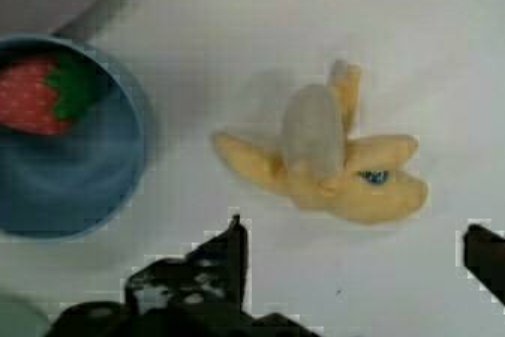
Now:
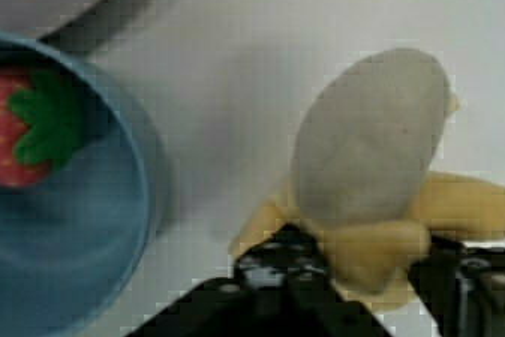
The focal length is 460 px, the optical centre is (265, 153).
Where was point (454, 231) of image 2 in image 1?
moved
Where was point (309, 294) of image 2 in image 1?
on the gripper
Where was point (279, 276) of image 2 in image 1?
on the gripper
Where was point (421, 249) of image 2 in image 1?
moved
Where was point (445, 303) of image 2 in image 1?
on the gripper
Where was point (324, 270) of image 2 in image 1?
on the gripper
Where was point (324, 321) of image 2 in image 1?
on the gripper
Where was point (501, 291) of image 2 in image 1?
on the gripper
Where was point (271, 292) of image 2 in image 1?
on the gripper
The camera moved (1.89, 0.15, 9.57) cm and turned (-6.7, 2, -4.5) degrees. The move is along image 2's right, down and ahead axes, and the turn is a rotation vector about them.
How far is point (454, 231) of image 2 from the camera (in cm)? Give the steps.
Match in image 1: it moved, so can't triangulate
Depth by eye ≈ 15.6 cm
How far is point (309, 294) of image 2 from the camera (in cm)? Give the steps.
Match in image 1: it moves with the camera, so can't triangulate
Depth by eye ≈ 10.2 cm
